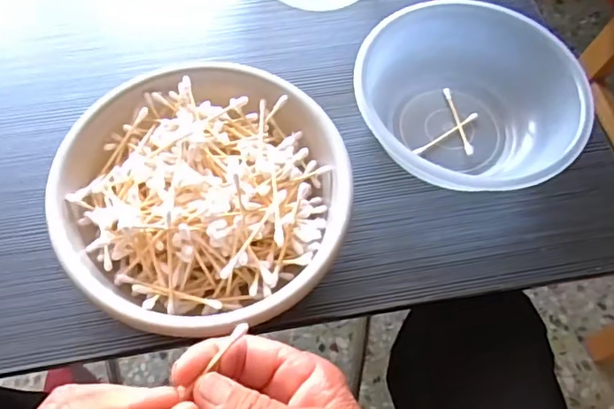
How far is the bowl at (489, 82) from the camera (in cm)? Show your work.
Edges: (354, 94), (592, 94)
Physical size ≈ 18.6 cm
Size in the image = 592 - 354 = 238 px
Focal length ≈ 530 px
Depth = focal length × physical size / size in the image = 530 × 18.6 / 238 = 41.4 cm
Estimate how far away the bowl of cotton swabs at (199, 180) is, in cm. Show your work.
Edges: (44, 199), (351, 199)
Physical size ≈ 21.3 cm
Size in the image = 351 - 44 = 307 px
Depth = focal length × physical size / size in the image = 530 × 21.3 / 307 = 36.8 cm
